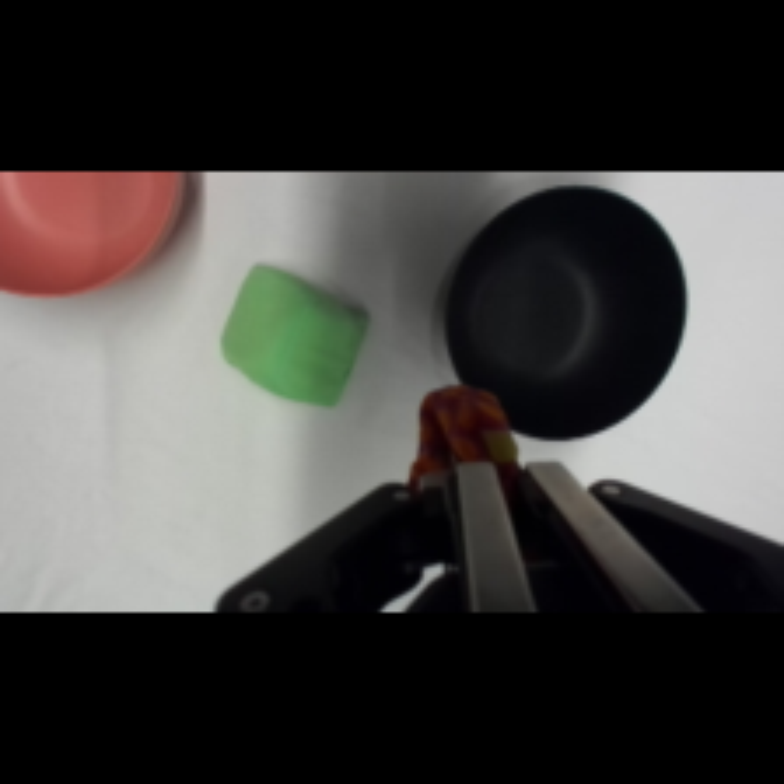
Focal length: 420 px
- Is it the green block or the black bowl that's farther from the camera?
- the black bowl
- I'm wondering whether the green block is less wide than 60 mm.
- no
